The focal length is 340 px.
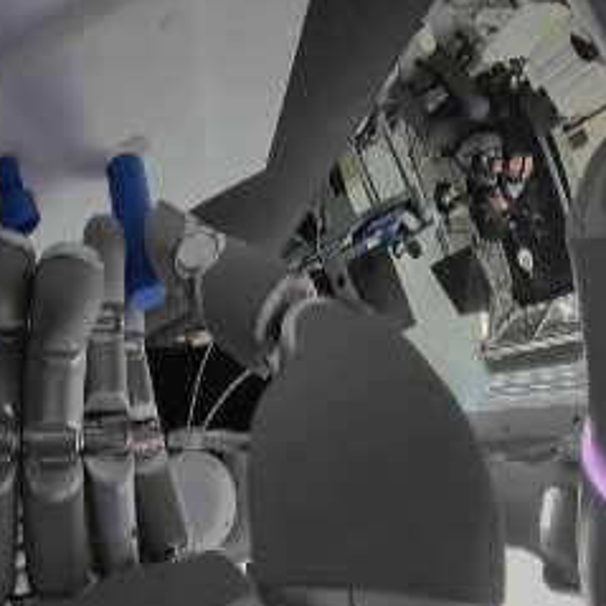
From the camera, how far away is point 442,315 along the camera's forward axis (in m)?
3.258

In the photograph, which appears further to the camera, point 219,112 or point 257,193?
point 257,193

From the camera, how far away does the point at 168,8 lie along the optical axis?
0.274 feet

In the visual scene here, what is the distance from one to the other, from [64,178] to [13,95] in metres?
0.047

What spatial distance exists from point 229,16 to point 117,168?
0.061 meters

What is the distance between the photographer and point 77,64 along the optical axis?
2.95 inches

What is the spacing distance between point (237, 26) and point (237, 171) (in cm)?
11.0

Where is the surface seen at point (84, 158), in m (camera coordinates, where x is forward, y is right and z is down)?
(0.108, -0.079, -0.047)

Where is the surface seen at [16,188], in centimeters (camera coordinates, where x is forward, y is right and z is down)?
(7.6, -8.2, -3.1)

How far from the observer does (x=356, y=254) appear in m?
1.410

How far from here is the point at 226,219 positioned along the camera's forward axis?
0.957ft

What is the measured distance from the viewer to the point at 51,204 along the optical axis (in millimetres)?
115

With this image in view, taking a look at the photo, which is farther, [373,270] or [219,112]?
[373,270]

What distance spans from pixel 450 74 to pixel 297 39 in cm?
216.6

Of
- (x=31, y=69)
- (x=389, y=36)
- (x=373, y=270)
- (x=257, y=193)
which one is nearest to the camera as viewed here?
(x=31, y=69)

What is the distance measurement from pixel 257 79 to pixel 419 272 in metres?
3.251

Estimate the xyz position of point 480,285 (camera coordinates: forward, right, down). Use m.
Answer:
(2.833, 1.519, -0.148)

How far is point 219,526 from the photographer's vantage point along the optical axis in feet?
0.976

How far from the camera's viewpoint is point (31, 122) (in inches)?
3.01

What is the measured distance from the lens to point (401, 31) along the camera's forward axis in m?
0.177

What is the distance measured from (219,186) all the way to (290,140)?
55 millimetres

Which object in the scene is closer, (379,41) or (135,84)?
(135,84)

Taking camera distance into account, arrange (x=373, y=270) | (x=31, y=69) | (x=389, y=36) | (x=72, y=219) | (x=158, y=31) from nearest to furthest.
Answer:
(x=31, y=69) < (x=158, y=31) < (x=72, y=219) < (x=389, y=36) < (x=373, y=270)
